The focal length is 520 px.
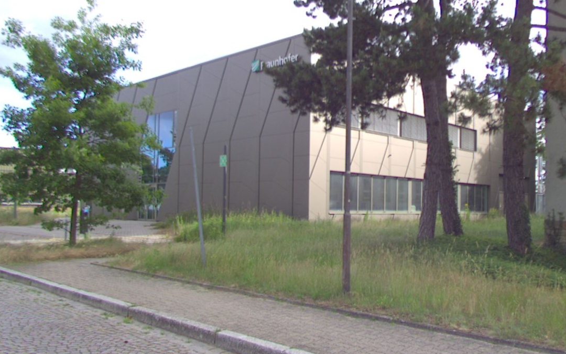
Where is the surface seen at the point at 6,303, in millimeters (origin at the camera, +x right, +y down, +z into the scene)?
(-4200, 1900, 8504)

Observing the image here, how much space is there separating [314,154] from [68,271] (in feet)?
53.6

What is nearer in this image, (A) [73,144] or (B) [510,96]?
(B) [510,96]

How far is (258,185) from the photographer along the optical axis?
29224 mm

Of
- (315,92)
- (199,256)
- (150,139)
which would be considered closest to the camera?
(199,256)

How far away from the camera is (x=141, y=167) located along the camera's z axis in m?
16.6

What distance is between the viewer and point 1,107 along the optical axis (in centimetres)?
1499

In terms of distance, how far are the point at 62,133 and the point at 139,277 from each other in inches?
254

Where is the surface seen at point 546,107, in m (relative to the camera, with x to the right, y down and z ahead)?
(4.53, -1.17, 8.58)

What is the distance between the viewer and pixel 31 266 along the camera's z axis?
41.5 ft

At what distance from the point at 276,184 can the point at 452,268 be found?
19.8 m

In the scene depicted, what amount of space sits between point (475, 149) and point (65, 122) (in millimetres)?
31256

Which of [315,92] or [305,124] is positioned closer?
[315,92]

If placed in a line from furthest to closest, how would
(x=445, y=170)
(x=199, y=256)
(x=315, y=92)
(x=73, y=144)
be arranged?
(x=445, y=170)
(x=73, y=144)
(x=315, y=92)
(x=199, y=256)

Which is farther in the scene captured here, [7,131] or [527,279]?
[7,131]

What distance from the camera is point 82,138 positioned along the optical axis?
16.2 metres

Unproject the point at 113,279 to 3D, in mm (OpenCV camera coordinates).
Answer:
(-3204, 1926, 10421)

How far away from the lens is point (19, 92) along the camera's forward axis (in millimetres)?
16906

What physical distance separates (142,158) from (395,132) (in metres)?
19.3

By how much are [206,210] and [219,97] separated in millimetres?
6841

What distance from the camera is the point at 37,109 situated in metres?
15.0

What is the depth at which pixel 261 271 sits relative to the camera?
30.7 feet

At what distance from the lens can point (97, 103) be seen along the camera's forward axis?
53.4ft
